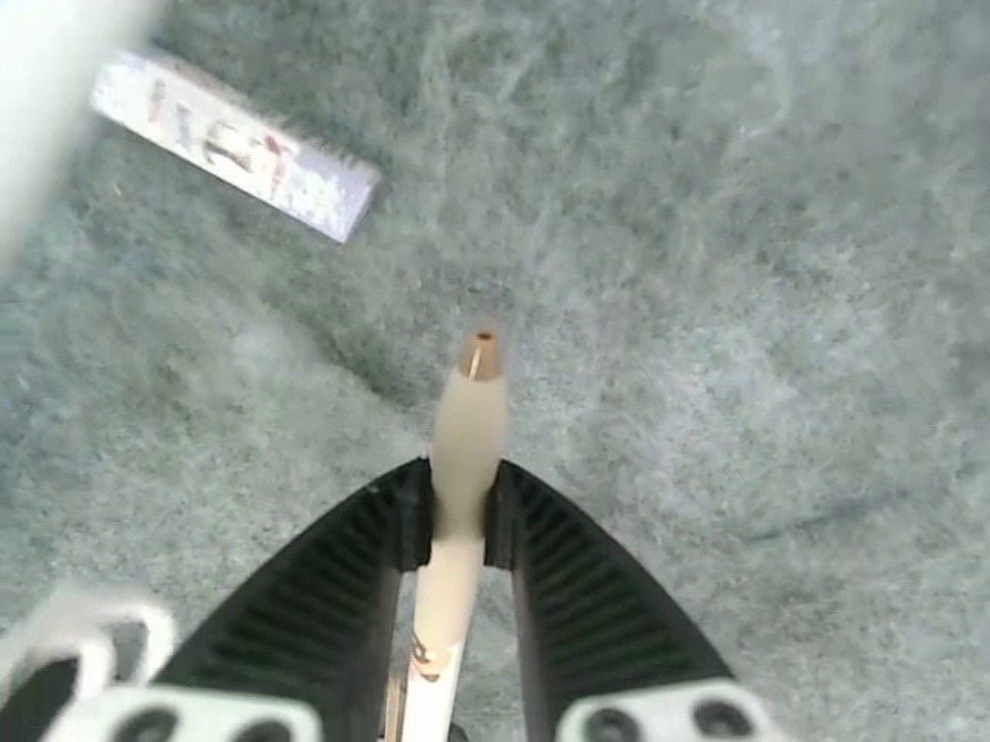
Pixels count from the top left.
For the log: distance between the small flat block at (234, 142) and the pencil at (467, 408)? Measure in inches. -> 3.5 inches
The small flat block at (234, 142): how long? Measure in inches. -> 2.6 inches
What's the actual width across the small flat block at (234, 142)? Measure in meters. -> 0.017 meters
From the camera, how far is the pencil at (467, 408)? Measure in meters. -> 0.117 meters
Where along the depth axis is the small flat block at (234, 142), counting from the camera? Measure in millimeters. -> 156 millimeters
